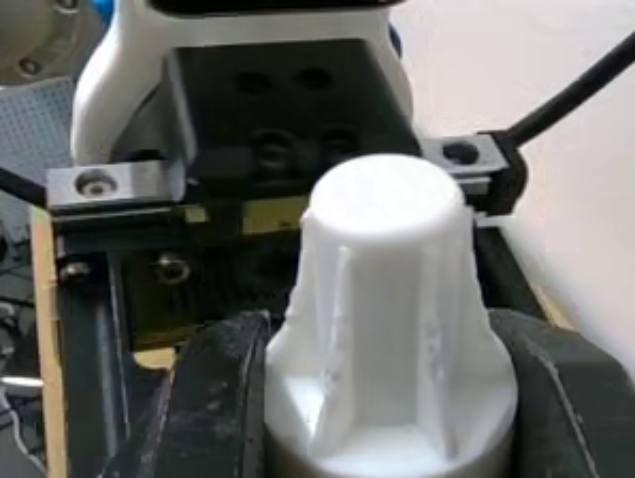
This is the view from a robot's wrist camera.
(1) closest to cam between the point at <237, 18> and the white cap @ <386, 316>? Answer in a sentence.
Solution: Between the point at <237, 18> and the white cap @ <386, 316>, the one that comes first in depth is the white cap @ <386, 316>.
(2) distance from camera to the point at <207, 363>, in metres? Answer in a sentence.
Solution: The range from the camera to the point at <207, 363> is 0.082 metres.
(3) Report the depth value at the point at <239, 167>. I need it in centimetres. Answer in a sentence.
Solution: The camera is separated from the point at <239, 167> by 13.2 centimetres.
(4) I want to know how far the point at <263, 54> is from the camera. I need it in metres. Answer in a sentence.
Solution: From the viewpoint of this photo, the point at <263, 54> is 0.145 metres away.
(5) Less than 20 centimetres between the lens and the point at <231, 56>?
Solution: yes
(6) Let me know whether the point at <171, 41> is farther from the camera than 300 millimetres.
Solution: no
